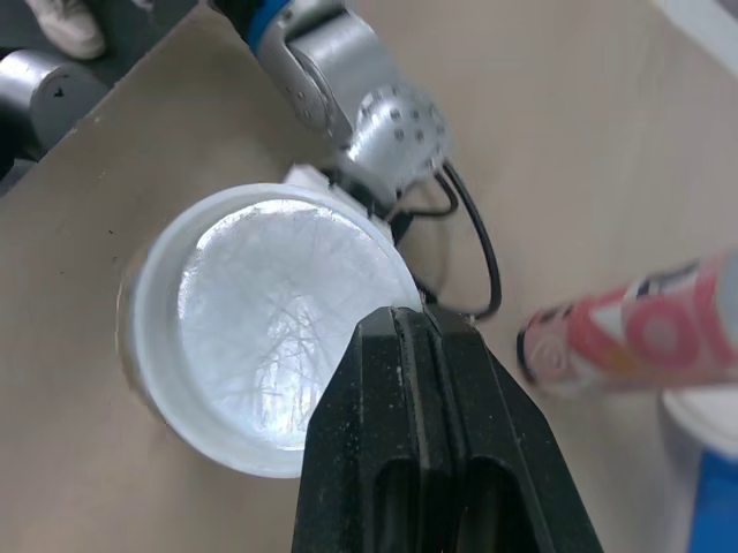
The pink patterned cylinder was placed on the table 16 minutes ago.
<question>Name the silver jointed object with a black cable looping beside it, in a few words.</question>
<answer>A robot arm</answer>
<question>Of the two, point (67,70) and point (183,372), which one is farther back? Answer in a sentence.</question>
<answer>Point (67,70) lies farther out.</answer>
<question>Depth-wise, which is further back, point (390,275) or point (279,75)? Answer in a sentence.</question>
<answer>Point (279,75) is the more distant one.</answer>
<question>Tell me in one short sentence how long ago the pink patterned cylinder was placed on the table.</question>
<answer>It was placed there 16 minutes ago.</answer>
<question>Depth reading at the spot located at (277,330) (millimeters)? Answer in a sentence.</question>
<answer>It's roughly 111 mm from the lens.</answer>
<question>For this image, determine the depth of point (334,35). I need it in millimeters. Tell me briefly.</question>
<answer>Roughly 239 mm from the viewpoint.</answer>
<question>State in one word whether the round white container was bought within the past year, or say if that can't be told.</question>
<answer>Unknown</answer>
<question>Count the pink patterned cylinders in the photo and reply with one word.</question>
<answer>One</answer>
